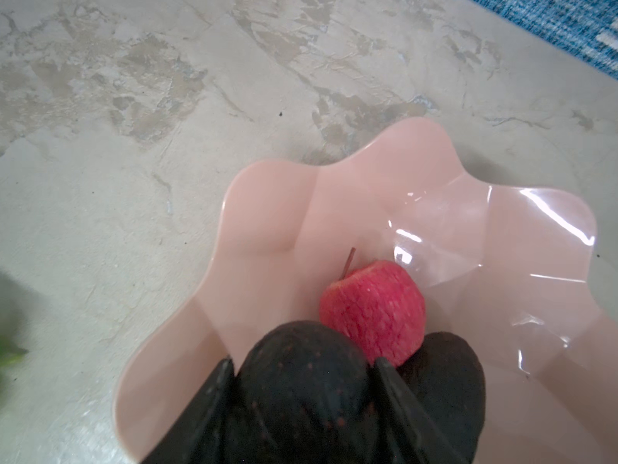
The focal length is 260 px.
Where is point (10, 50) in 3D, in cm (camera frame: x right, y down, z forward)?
(-23.1, -13.1, 19.3)

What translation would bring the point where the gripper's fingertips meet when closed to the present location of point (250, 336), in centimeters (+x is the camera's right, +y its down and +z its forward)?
(-2.9, 0.5, 5.1)

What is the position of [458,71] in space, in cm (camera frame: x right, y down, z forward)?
(14.2, -14.3, 25.1)

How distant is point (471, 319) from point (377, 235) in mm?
81

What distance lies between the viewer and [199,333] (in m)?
0.122

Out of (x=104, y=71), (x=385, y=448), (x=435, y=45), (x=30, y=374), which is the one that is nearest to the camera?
(x=385, y=448)

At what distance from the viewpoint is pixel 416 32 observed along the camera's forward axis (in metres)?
0.256

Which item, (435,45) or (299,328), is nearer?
(299,328)

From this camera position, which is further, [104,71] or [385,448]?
[104,71]

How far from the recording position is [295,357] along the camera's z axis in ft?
0.275

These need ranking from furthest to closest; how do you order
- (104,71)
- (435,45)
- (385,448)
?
1. (435,45)
2. (104,71)
3. (385,448)

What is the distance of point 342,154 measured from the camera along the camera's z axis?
0.694 feet

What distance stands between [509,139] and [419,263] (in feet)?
0.507

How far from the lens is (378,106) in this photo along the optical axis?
228mm

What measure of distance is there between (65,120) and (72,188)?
0.052 metres

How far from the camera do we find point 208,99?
0.678 feet

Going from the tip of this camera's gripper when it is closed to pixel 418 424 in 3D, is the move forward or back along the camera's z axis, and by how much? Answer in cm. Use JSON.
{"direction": "back", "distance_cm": 2.9}

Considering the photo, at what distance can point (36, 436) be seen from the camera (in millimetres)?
142

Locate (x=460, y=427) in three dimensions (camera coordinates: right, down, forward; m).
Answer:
(0.069, 0.083, 0.122)

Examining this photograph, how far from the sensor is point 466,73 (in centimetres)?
25.1

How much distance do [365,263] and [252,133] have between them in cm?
12.8

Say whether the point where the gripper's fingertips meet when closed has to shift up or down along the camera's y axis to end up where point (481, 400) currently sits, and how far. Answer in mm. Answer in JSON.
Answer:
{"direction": "down", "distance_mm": 28}

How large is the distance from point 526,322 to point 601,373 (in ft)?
0.118

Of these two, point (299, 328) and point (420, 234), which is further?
point (420, 234)

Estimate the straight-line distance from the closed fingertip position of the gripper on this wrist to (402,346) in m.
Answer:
0.059

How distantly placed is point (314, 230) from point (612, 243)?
0.260 meters

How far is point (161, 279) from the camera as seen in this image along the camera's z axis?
0.170 meters
